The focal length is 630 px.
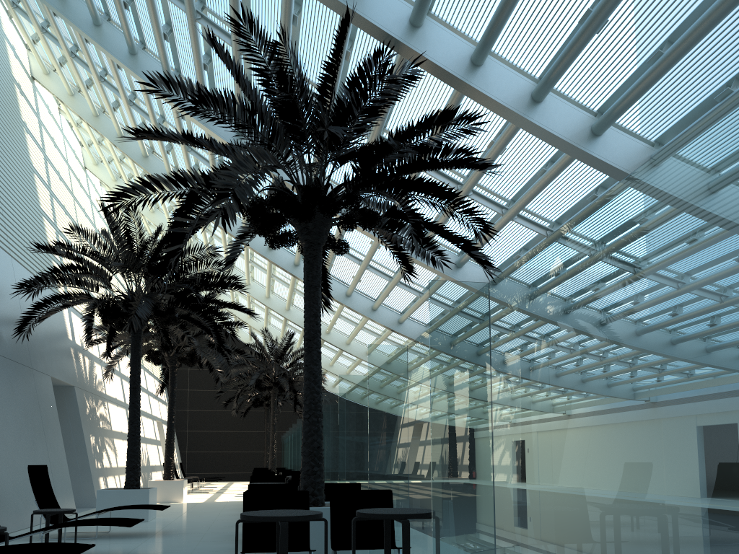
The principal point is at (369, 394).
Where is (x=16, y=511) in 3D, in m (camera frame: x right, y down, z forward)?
(-6.23, 2.08, 11.12)

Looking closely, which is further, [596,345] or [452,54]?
[452,54]

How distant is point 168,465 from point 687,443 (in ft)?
58.2

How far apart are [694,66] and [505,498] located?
29.3m

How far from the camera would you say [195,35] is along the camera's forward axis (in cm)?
1156

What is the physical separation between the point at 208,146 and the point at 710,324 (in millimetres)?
7092

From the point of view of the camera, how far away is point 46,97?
2086cm

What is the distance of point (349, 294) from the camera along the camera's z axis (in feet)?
66.2

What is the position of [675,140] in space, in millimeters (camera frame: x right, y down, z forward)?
(1388, -1150, 2851)

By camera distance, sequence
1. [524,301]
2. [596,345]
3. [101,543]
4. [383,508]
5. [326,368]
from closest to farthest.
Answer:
[596,345] → [524,301] → [383,508] → [101,543] → [326,368]

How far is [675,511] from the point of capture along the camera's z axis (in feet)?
9.24

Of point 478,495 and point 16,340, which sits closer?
point 478,495

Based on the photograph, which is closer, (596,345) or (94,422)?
(596,345)

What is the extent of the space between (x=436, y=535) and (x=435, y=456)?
23.8 inches

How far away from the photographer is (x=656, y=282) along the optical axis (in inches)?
117

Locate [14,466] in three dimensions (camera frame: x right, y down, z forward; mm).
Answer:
(-6454, 1314, 11425)

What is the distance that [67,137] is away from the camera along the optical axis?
2302 cm

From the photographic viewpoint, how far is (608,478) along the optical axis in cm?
336

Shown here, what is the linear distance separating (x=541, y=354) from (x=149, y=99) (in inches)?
589

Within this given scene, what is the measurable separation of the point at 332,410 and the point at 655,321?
35.0 ft

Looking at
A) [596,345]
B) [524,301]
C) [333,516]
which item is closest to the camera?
[596,345]

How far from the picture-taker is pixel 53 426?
46.5ft

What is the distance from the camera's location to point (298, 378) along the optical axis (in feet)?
89.3
